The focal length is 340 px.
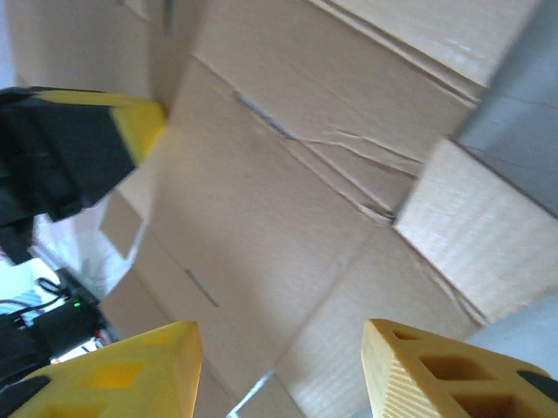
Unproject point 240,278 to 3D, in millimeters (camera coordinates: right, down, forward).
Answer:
(-22, 43, 218)

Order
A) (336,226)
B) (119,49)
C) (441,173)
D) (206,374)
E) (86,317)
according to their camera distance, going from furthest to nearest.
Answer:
(86,317) → (206,374) → (119,49) → (336,226) → (441,173)

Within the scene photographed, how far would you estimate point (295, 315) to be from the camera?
19.5cm

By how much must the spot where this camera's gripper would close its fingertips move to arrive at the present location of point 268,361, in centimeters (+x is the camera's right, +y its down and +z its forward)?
(-0.6, 6.7, 13.6)

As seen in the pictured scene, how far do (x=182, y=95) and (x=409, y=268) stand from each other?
15.2 centimetres

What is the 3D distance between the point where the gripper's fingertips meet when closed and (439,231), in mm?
73

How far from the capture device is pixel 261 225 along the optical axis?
188mm

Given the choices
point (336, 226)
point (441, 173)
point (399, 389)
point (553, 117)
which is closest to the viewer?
point (399, 389)

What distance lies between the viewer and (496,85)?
100mm

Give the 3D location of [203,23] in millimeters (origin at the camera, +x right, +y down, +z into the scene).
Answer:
(-35, -93, 168)

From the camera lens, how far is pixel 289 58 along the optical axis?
0.470 ft

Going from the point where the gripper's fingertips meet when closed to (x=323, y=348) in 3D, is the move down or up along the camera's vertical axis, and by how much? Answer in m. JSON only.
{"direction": "down", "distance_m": 0.041}

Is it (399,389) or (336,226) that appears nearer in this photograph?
(399,389)

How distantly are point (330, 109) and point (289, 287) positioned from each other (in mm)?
100

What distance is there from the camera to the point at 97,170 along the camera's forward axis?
18.6 centimetres

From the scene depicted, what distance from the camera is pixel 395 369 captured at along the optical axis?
69 millimetres

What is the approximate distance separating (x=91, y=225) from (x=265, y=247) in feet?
0.873

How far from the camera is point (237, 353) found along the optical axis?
25.2 cm

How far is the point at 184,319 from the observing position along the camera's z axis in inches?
11.55

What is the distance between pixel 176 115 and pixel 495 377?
0.197 meters

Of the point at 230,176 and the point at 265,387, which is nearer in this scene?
the point at 230,176

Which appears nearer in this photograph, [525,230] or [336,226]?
[525,230]

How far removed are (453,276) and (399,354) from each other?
72 mm

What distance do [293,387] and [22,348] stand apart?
0.349 metres

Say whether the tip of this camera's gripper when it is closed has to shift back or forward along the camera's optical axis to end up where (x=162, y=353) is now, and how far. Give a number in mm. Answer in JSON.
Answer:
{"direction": "back", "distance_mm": 21}

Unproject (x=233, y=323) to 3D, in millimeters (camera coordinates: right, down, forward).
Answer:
(-29, 80, 242)

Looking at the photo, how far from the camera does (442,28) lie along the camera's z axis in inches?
4.12
